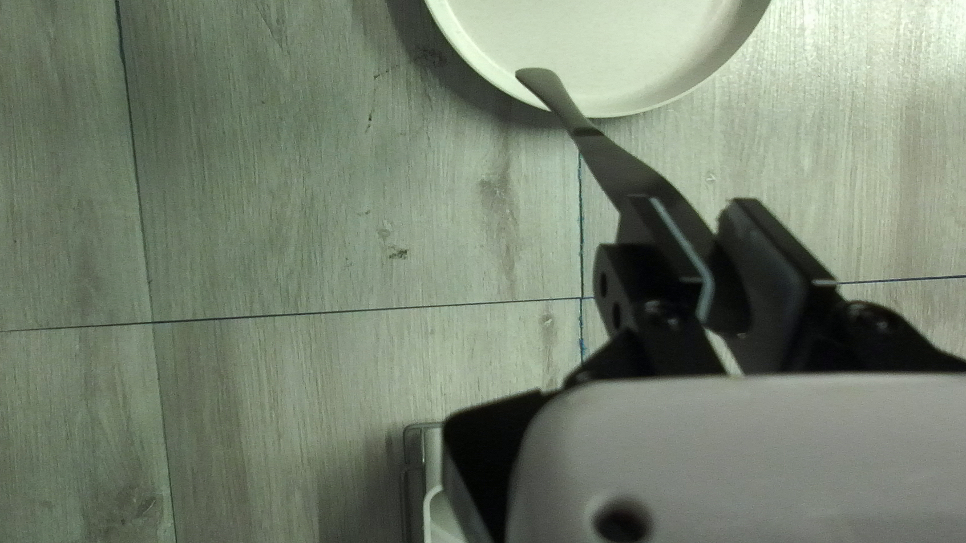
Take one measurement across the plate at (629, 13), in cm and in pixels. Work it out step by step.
Real span ~ 21.1 cm
Edge pixels: (440, 27), (754, 27)
Apparent span = 754 - 440 = 314 px
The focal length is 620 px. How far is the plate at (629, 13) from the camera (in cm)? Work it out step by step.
Depth = focal length * real span / apparent span = 620 * 21.1 / 314 = 41.7 cm
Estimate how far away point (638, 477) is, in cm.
7.0
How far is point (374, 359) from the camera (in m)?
0.448
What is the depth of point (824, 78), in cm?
43.7
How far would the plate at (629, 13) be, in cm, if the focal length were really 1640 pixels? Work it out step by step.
Depth = focal length * real span / apparent span = 1640 * 21.1 / 314 = 110.2 cm
